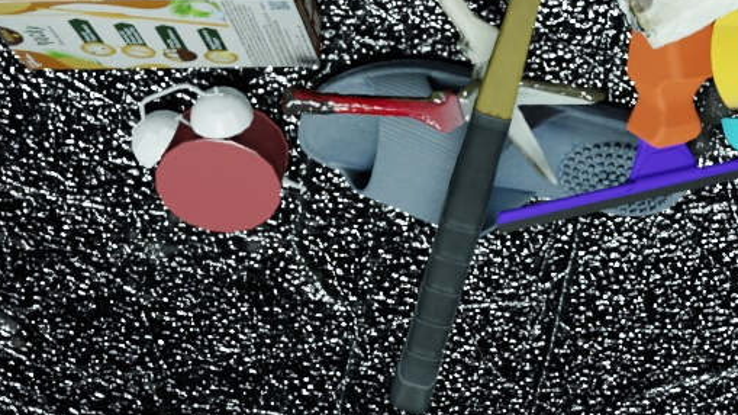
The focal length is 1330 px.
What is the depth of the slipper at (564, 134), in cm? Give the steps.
Edge pixels: (296, 142), (634, 142)
Actual size across the line of sight ~ 21.8 cm
Size in the image = 634 - 296 = 338 px
Depth = focal length * actual size / size in the image = 1330 * 21.8 / 338 = 85.8 cm
